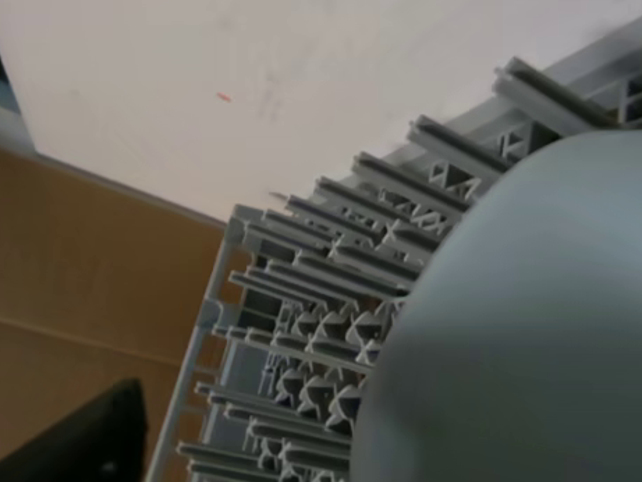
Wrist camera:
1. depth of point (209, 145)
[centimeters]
roughly 44.8 centimeters
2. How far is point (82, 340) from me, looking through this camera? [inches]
roughly 23.1 inches
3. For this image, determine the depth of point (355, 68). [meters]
roughly 0.285 meters
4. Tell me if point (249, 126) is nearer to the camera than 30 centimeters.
no
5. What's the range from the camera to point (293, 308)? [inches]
roughly 18.4 inches
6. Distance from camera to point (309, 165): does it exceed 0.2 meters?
yes
